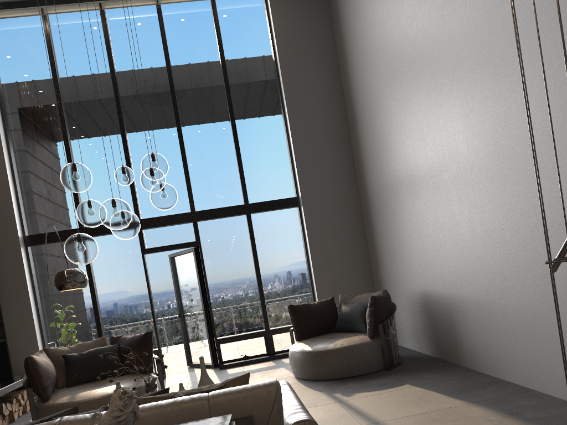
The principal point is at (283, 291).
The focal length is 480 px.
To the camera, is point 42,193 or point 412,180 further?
point 42,193

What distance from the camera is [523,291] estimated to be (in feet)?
13.1

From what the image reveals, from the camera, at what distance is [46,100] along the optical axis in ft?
24.5

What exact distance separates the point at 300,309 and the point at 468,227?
101 inches

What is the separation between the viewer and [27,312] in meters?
7.20

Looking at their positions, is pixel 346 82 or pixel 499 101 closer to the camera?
pixel 499 101

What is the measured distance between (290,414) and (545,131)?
2727mm

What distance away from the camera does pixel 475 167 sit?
4.37 metres

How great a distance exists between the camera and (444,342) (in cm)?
561

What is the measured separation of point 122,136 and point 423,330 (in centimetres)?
533

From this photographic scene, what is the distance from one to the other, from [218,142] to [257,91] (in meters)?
1.05

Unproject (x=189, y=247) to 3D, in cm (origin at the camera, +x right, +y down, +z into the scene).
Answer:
(-149, -70, 764)

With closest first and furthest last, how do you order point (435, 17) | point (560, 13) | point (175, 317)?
point (560, 13) → point (435, 17) → point (175, 317)

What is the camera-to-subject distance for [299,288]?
26.2ft

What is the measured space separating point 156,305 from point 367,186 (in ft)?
63.3

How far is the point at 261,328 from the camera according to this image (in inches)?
311

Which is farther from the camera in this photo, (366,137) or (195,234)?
(195,234)

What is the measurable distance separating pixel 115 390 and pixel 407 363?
4542 mm

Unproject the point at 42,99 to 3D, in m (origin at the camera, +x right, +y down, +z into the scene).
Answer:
(-3.70, -2.95, 7.44)

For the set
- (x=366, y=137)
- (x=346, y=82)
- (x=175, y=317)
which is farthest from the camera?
(x=175, y=317)

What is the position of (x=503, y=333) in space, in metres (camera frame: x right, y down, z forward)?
(1.98, 0.38, 4.38)

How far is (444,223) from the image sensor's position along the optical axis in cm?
514

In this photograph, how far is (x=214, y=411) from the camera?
2122mm
